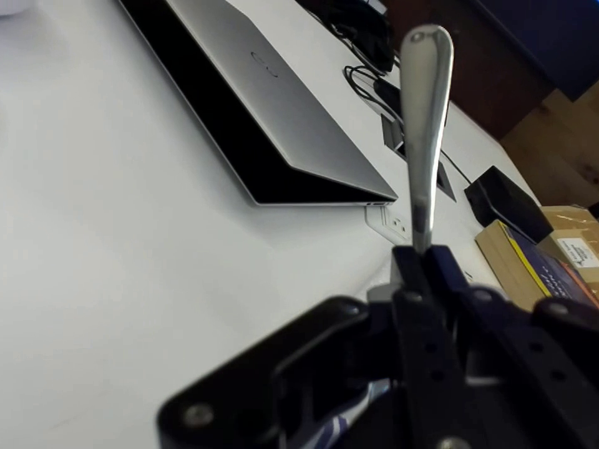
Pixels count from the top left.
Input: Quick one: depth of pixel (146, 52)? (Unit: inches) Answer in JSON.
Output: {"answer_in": 17}
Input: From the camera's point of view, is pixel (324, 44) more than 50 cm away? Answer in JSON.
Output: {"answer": true}
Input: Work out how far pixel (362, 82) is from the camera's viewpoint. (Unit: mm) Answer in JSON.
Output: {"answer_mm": 942}
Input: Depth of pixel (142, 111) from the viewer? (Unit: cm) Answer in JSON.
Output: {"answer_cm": 35}
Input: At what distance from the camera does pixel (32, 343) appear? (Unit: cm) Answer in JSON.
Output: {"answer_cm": 19}
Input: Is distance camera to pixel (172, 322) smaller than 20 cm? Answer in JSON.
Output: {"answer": false}
